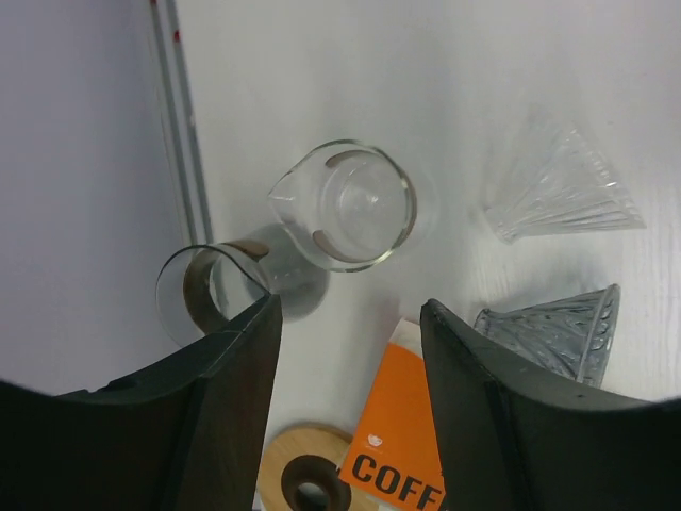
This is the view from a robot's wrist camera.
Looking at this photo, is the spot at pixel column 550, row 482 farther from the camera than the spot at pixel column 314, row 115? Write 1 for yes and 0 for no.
0
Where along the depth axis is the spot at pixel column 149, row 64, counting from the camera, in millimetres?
450 mm.
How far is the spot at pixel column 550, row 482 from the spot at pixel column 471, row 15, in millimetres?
350 mm.
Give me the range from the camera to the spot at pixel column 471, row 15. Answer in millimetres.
321 mm.
